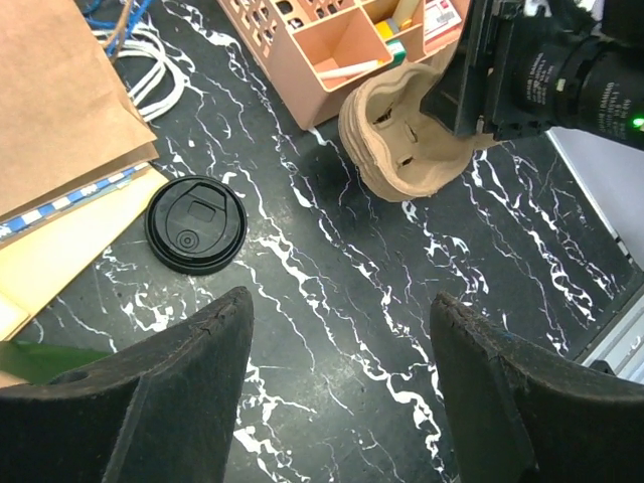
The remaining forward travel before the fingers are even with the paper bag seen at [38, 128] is 20.6 centimeters.
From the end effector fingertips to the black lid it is 26.8 centimeters.
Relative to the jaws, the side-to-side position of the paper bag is 24.1 centimeters left.
